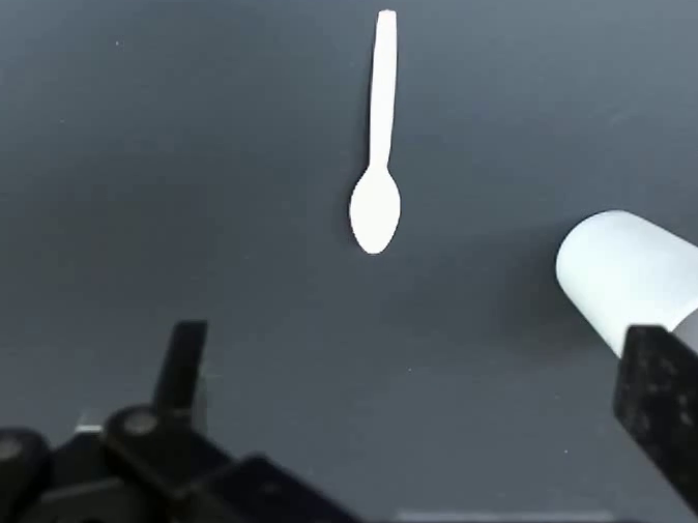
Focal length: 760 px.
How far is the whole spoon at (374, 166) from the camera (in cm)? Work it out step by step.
Physical size ≈ 13.4 cm
Endpoints: (374, 40), (374, 254)
Size in pixels = 254 - 40 = 214 px
Distance = focal length × physical size / size in pixels = 760 × 13.4 / 214 = 47.6 cm
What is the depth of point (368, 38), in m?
0.442
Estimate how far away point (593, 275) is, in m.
0.471
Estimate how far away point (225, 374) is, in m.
0.525
